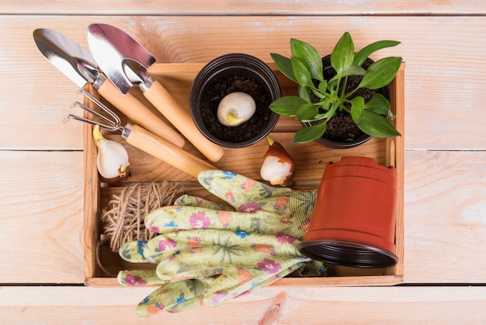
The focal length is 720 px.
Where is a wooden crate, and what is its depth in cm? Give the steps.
Position in the image: (247, 168)
Endpoints: (86, 182), (403, 177)
Size in pixels = sqrt((403 - 86)^2 + (182 - 177)^2) = 317 px
True size ≈ 38.7 cm
Depth = focal length * true size / size in pixels = 720 * 38.7 / 317 = 87.9 cm
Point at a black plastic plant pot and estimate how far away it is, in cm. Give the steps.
Position in the image: (361, 134)
Endpoints: (342, 148), (368, 57)
Size in pixels = sqrt((368 - 342)^2 + (148 - 57)^2) = 95 px
True size ≈ 10.7 cm
Depth = focal length * true size / size in pixels = 720 * 10.7 / 95 = 81.1 cm
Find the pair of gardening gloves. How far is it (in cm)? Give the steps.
Position in the image: (220, 243)
Endpoints: (119, 282), (312, 209)
Size in pixels = sqrt((312 - 119)^2 + (282 - 209)^2) = 206 px
True size ≈ 24.4 cm
Depth = focal length * true size / size in pixels = 720 * 24.4 / 206 = 85.3 cm
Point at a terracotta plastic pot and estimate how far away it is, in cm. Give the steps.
Position in the image: (354, 215)
Endpoints: (343, 264), (366, 158)
Size in pixels = sqrt((366 - 343)^2 + (264 - 158)^2) = 108 px
True size ≈ 11.7 cm
Depth = focal length * true size / size in pixels = 720 * 11.7 / 108 = 78.0 cm
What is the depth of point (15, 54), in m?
0.930
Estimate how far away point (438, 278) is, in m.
0.927
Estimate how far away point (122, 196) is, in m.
0.850
